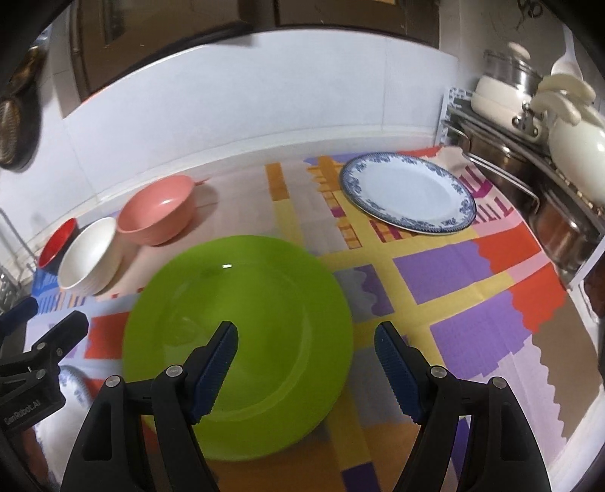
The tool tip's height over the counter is 68 millimeters.
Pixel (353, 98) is 114 millimeters above the counter.
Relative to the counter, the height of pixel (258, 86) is 150 millimeters.
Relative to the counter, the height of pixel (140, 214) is 28 millimeters.
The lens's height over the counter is 191 millimeters.
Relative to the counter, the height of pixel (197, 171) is 30 millimeters.
